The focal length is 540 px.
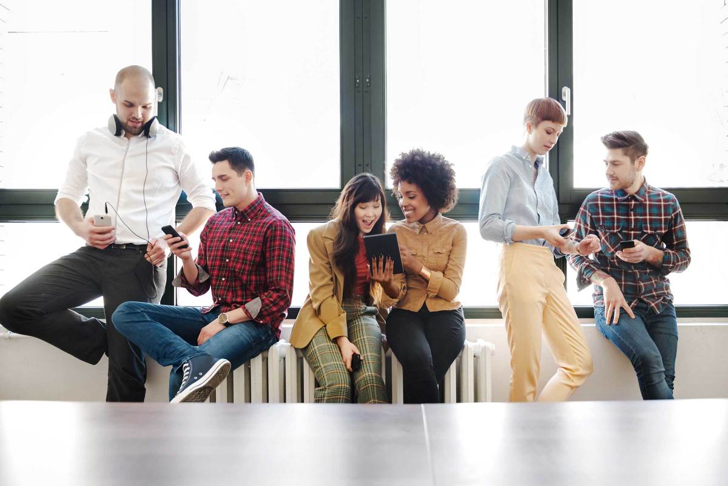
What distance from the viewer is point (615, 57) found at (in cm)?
271

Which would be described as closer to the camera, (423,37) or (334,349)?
(334,349)

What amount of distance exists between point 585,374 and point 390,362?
2.71 ft

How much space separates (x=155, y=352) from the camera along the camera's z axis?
1.99 metres

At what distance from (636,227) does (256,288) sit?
66.5 inches

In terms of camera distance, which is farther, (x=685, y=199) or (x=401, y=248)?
(x=685, y=199)

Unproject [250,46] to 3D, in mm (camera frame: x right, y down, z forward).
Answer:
(-569, -987, 2705)

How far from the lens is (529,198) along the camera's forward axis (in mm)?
2338

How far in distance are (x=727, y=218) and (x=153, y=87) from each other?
2857 millimetres

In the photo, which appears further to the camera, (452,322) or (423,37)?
(423,37)

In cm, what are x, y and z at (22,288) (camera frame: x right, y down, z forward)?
(-143, 19, 225)

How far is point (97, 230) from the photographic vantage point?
2287 mm

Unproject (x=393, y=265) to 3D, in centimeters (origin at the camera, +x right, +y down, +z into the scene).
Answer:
(11, 9, 210)

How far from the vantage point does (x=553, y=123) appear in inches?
90.2

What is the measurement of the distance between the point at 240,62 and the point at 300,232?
2.98 feet

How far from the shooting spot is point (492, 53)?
8.90 ft

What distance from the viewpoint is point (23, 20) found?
2.73 m

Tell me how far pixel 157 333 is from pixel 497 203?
4.77ft

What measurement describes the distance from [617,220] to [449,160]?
80 centimetres

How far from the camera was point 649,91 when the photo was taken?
2.71 metres

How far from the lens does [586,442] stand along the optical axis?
577 millimetres
